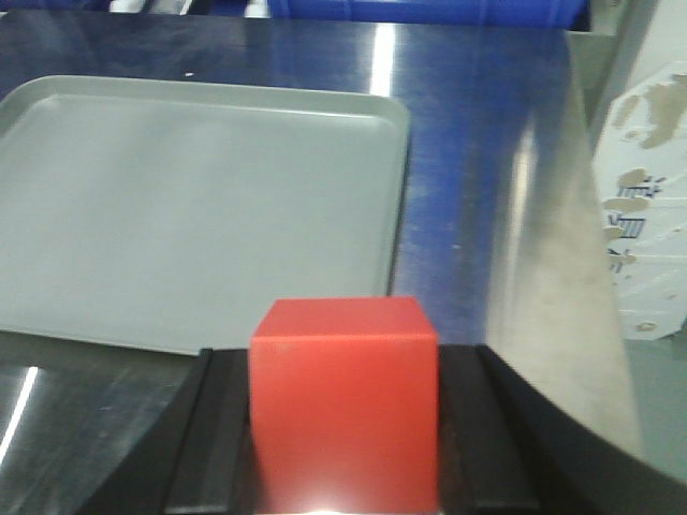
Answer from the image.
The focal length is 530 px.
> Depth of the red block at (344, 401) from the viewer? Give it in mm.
Around 93 mm.
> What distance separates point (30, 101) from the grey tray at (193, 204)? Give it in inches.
Straight line: 7.6 in.
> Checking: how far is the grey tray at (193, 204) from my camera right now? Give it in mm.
Around 361 mm.
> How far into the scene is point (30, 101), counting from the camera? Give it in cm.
That's 43.8 cm.
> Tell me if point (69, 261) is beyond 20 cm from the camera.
Yes.
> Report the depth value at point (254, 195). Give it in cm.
36.1 cm or so.
